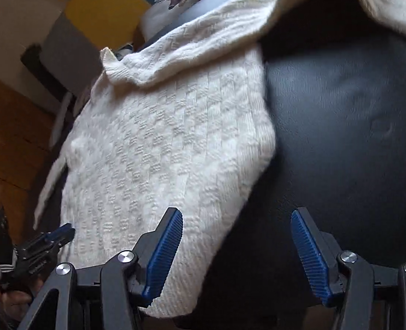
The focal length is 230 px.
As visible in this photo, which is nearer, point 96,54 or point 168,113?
point 168,113

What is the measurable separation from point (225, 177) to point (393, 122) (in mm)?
110

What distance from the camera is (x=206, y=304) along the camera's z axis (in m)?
0.150

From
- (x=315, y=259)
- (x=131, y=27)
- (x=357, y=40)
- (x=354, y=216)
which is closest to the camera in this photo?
(x=315, y=259)

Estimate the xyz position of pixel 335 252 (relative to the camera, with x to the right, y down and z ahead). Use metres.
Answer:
(0.049, 0.034, 0.071)

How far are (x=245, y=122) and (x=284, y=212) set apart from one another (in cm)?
6.9

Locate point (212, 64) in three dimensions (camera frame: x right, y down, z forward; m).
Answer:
(0.008, -0.104, 0.219)

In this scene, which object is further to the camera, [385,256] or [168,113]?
[168,113]

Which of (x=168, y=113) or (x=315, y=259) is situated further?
(x=168, y=113)

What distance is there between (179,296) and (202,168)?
95 millimetres

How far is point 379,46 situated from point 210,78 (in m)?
0.157

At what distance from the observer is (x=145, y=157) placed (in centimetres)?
23.0

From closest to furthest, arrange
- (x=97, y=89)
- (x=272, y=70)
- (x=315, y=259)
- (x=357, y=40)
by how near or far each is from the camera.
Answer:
(x=315, y=259)
(x=357, y=40)
(x=272, y=70)
(x=97, y=89)

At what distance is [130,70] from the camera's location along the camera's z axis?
1.107 ft

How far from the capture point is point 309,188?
0.399ft

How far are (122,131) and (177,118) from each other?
0.384 ft

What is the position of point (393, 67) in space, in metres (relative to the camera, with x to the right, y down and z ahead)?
(0.120, -0.063, 0.097)

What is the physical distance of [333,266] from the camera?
0.209 feet

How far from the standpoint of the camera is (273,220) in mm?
142

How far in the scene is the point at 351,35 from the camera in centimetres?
12.4

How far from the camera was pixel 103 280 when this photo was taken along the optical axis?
0.213ft

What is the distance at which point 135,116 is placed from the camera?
0.940ft

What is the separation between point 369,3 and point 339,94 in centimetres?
9.7
